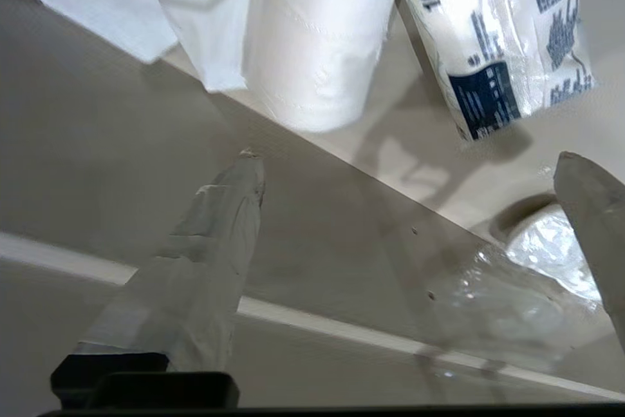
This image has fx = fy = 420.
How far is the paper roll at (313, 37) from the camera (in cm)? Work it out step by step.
Actual size ≈ 7.1 cm
Endpoints: (256, 26), (379, 50)
Size in the image = √((379 − 256)² + (50 − 26)²) = 125 px
Distance = focal length × actual size / size in the image = 420 × 7.1 / 125 = 23.9 cm
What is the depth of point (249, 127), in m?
0.293
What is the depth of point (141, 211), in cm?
19.9
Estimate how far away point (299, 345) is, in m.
0.229
